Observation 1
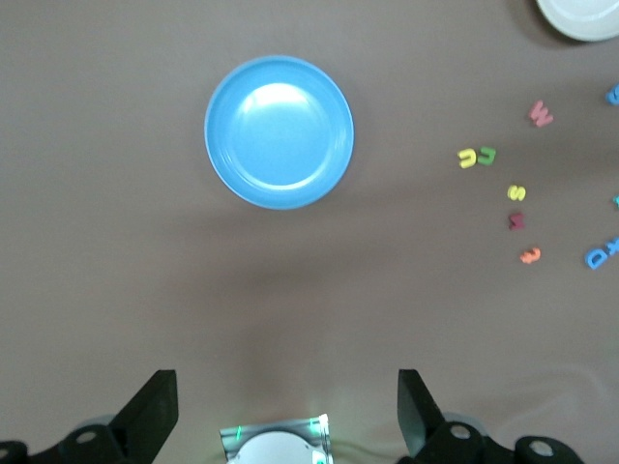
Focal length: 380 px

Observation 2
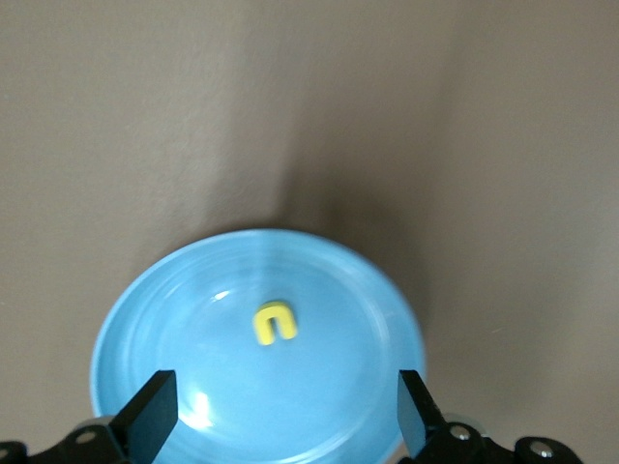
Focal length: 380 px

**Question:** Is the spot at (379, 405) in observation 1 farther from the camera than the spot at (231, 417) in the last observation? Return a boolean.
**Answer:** True

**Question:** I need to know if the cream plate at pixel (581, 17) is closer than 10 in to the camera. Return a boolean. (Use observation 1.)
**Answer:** False

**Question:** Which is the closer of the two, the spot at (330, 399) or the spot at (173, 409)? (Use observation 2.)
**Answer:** spot at (173, 409)

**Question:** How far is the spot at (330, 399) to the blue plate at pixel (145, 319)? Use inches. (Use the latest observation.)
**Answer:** 5.1

